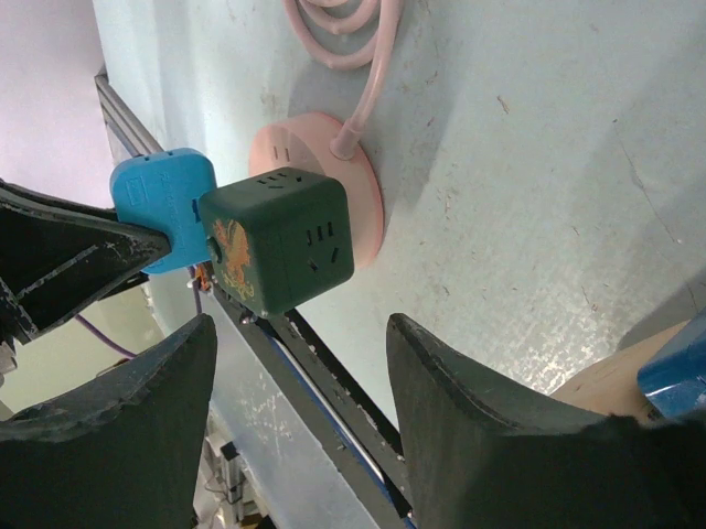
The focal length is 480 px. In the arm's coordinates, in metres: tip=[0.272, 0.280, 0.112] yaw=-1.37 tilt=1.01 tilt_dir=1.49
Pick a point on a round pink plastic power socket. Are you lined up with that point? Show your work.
Round pink plastic power socket: at (292, 142)
Spot straight below the gripper: (513, 221)
Offset right in the image ≈ -0.116 m
Offset up in the image ≈ 0.002 m
Image right, in the arm's axes = (cos(yaw), sin(yaw)) = (cos(-1.37), sin(-1.37)) = (0.199, -0.980)
Image up, in the arm's axes = (-sin(yaw), cos(yaw)) = (0.980, 0.199)
Move = offset right × image right + offset up × image up = -0.116 × (0.199, -0.980) + 0.002 × (0.980, 0.199) = (-0.021, 0.114) m
Target = tip + move = (0.272, 0.280) + (-0.021, 0.114) = (0.251, 0.394) m
Distance to move = √((-0.021)² + 0.114²) = 0.116 m
Lined up (within 0.02 m)? 0.116 ≥ 0.02, so no
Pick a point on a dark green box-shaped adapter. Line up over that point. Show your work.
Dark green box-shaped adapter: at (276, 217)
Spot straight below the gripper: (513, 221)
Offset right in the image ≈ -0.061 m
Offset up in the image ≈ -0.002 m
Image right, in the arm's axes = (cos(yaw), sin(yaw)) = (cos(-1.37), sin(-1.37)) = (0.199, -0.980)
Image up, in the arm's axes = (-sin(yaw), cos(yaw)) = (0.980, 0.199)
Move = offset right × image right + offset up × image up = -0.061 × (0.199, -0.980) + (-0.002) × (0.980, 0.199) = (-0.014, 0.059) m
Target = tip + move = (0.272, 0.280) + (-0.014, 0.059) = (0.258, 0.339) m
Distance to move = √((-0.014)² + 0.059²) = 0.061 m
Already lined up (within 0.02 m)? 0.061 ≥ 0.02, so no
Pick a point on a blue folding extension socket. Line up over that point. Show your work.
Blue folding extension socket: at (159, 182)
Spot straight below the gripper: (513, 221)
Offset right in the image ≈ -0.140 m
Offset up in the image ≈ -0.011 m, ignoring height (the point only appears above the landing spot because of the viewpoint)
Image right, in the arm's axes = (cos(yaw), sin(yaw)) = (cos(-1.37), sin(-1.37)) = (0.199, -0.980)
Image up, in the arm's axes = (-sin(yaw), cos(yaw)) = (0.980, 0.199)
Move = offset right × image right + offset up × image up = -0.140 × (0.199, -0.980) + (-0.011) × (0.980, 0.199) = (-0.039, 0.135) m
Target = tip + move = (0.272, 0.280) + (-0.039, 0.135) = (0.233, 0.415) m
Distance to move = √((-0.039)² + 0.135²) = 0.141 m
Already lined up (within 0.02 m)? 0.141 ≥ 0.02, so no
